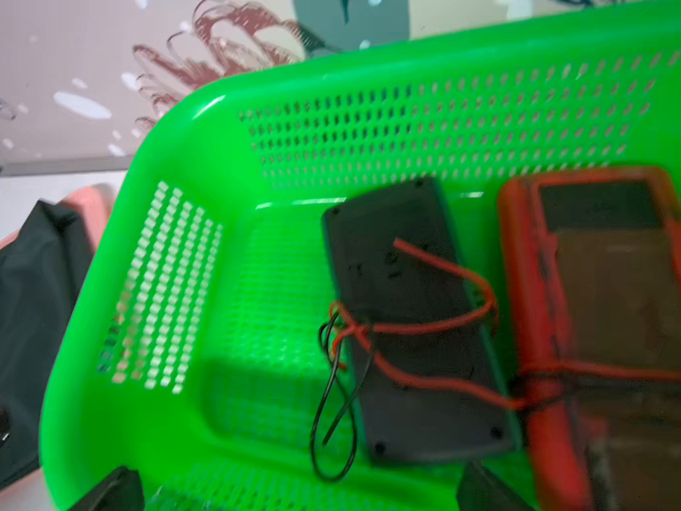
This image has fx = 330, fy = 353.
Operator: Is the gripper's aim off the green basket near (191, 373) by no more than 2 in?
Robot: No
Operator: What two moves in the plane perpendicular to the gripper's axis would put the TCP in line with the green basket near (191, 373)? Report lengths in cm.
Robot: Shift 8.2 cm left and 7.6 cm down.
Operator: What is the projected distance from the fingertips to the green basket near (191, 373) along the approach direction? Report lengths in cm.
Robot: 13.8 cm or so.
